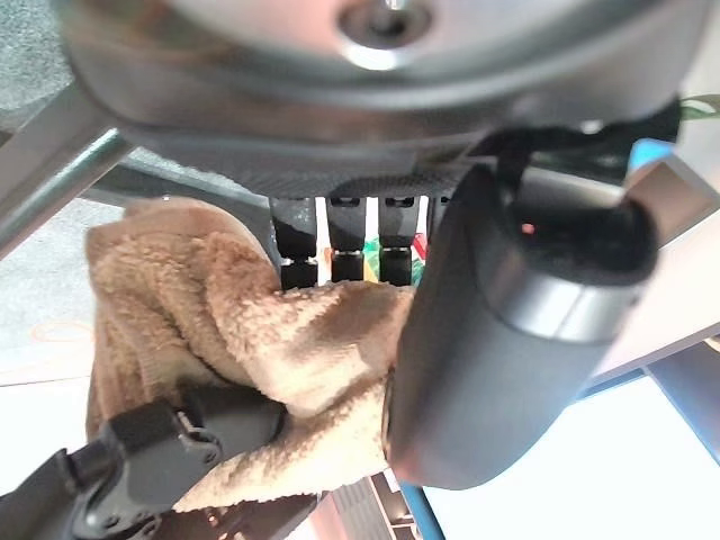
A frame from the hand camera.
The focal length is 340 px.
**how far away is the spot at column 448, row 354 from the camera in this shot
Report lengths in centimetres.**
6.3cm.

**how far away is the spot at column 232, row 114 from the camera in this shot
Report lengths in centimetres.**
4.8cm.

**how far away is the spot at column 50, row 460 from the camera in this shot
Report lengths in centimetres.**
10.1cm.

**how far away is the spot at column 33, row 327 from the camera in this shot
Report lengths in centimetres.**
42.9cm.

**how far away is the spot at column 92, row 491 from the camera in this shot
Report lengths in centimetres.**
9.5cm.

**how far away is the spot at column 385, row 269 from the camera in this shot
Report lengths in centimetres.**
16.8cm.

